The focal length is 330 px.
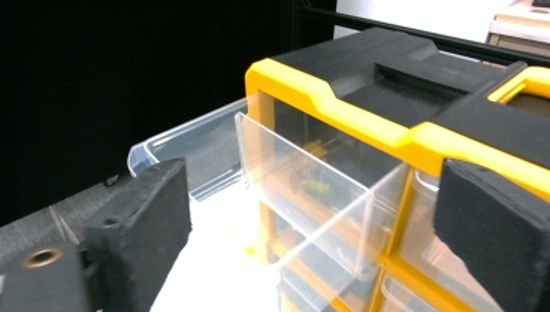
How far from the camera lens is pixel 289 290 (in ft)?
0.482

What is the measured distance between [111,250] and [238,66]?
156.9cm

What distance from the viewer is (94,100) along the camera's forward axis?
1.242m

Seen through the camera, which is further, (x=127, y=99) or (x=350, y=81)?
(x=127, y=99)

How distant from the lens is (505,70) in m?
0.218

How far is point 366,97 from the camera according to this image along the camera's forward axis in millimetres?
202

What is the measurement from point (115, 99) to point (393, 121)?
132.5cm

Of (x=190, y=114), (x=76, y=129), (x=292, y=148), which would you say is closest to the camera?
(x=292, y=148)

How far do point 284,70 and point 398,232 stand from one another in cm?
12.7

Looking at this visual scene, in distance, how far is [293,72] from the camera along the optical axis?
0.709 feet

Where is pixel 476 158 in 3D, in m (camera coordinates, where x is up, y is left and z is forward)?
(-0.001, -0.088, 0.139)

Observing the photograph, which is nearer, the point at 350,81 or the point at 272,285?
the point at 272,285

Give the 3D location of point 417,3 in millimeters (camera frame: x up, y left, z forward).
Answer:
(594, -556, 1241)

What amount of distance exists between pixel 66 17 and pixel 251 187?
3.646ft

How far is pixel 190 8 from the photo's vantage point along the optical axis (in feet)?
4.170

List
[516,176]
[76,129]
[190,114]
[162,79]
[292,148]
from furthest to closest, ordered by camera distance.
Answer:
[190,114]
[162,79]
[76,129]
[292,148]
[516,176]

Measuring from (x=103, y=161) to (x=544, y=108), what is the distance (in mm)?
1507

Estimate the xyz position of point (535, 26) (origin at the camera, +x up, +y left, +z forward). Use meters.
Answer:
(0.427, -0.856, 1.033)

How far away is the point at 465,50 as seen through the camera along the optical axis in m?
0.944

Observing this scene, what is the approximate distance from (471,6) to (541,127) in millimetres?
1234

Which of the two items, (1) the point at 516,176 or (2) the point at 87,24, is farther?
(2) the point at 87,24

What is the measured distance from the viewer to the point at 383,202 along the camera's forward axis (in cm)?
17.0

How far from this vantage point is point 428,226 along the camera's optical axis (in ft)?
0.602
